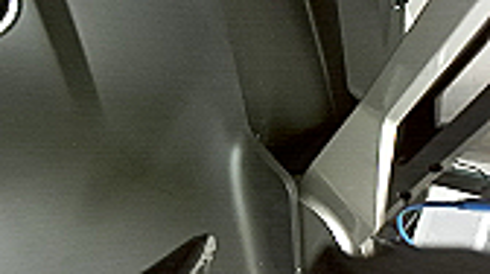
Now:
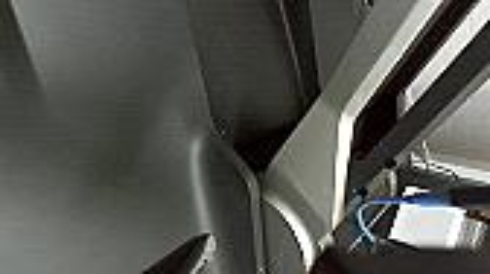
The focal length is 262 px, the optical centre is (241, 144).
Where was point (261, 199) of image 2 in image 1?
[298, 202]
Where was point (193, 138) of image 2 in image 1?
[233, 143]
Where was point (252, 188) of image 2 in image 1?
[290, 190]
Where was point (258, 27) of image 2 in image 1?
[287, 32]
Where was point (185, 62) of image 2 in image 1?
[224, 70]
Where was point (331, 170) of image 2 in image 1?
[372, 175]
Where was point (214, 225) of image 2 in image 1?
[253, 228]
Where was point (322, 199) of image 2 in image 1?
[363, 203]
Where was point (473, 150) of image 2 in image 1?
out of view
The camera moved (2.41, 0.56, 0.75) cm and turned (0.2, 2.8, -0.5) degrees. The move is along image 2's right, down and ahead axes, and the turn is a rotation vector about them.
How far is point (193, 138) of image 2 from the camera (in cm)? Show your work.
Match in image 1: (233, 143)
Lens distortion: small
Without the rotation = (233, 143) rotated by (-0.2, -2.8, 0.5) degrees = (220, 144)
Parallax in x = 220 - 193 = 27 px
Pixels from centre = 220 - 241 = -21 px
Depth = (focal length · move right - pixels from centre · move ahead) / parallax = (262 · 2.41 - (-21) · 0.75) / 27 = (631.42 - (-15.75)) / 27 = 647.17 / 27 = 24.0 cm
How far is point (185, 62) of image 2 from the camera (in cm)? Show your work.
Match in image 1: (224, 70)
Lens distortion: small
Without the rotation = (224, 70) rotated by (-0.2, -2.8, 0.5) degrees = (212, 70)
Parallax in x = 212 - 185 = 27 px
Pixels from centre = 212 - 241 = -29 px
Depth = (focal length · move right - pixels from centre · move ahead) / parallax = (262 · 2.41 - (-29) · 0.75) / 27 = (631.42 - (-21.75)) / 27 = 653.17 / 27 = 24.2 cm
